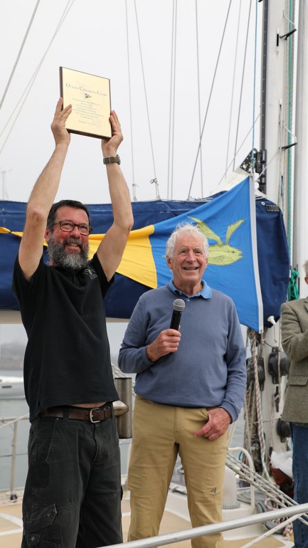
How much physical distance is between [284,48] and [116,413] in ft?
11.7

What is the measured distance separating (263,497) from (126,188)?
2.78 metres

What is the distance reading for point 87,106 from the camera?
7.31ft

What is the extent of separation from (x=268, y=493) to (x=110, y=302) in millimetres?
1572

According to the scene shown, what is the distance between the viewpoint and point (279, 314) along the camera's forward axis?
427 centimetres

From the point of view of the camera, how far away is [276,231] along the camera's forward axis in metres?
4.39

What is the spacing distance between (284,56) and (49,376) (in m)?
4.07

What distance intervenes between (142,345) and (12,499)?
2.42 metres

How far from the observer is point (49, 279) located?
201cm

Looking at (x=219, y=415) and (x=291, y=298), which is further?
(x=291, y=298)

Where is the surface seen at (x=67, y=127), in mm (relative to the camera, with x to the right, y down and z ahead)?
(-344, -580, 2137)

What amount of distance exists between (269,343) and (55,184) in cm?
298

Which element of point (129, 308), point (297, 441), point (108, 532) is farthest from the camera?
point (129, 308)

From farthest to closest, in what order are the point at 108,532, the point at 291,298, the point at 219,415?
the point at 291,298 → the point at 219,415 → the point at 108,532

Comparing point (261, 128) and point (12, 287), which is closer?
point (12, 287)

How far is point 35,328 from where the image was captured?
1.98 meters

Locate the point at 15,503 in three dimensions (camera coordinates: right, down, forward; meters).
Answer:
(-1.10, 1.82, 4.27)

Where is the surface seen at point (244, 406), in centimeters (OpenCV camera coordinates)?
(75, 109, 445)

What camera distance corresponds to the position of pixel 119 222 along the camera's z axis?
227 cm

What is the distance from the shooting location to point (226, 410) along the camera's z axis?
249 centimetres

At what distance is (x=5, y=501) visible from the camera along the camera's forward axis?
170 inches

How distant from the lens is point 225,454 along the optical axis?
252 centimetres

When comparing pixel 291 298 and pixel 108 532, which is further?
pixel 291 298
